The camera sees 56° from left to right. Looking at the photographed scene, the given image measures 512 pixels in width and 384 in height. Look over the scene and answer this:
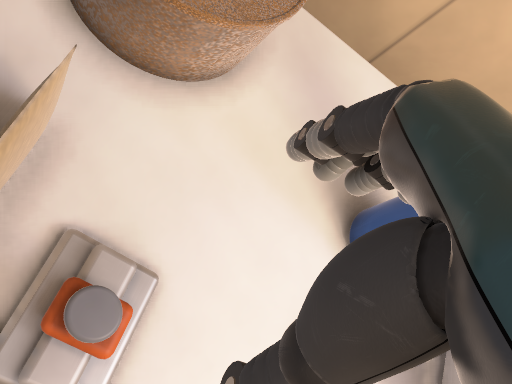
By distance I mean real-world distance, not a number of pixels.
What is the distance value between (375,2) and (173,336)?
0.63 meters

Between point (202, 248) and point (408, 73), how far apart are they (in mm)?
584

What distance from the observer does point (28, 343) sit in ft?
1.29

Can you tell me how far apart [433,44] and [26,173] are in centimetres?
68.7

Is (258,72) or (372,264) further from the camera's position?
(258,72)

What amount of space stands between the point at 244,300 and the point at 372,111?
402mm

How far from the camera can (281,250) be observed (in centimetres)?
56.8

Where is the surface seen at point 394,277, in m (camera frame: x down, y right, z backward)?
(0.017, 0.027, -0.095)

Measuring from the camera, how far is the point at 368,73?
0.75 meters

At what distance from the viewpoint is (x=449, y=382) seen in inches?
23.41

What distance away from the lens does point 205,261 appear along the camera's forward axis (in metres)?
0.51

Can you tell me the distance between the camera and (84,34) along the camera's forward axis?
52.2 cm

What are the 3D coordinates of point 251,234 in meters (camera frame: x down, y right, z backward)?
(0.049, -0.005, -0.554)

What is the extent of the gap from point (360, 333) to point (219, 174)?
46.2cm

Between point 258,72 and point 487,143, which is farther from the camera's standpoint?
point 258,72

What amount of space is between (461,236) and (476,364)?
22 mm

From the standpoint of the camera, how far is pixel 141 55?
0.52 meters

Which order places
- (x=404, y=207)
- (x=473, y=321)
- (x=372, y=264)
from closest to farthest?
(x=473, y=321) → (x=372, y=264) → (x=404, y=207)

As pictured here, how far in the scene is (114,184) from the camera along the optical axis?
1.603 feet

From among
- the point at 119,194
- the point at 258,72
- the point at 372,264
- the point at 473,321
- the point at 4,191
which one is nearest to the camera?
the point at 473,321

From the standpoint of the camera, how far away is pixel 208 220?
0.53 metres

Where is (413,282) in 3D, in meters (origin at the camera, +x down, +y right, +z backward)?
(0.018, 0.031, -0.094)

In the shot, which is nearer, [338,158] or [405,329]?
[405,329]
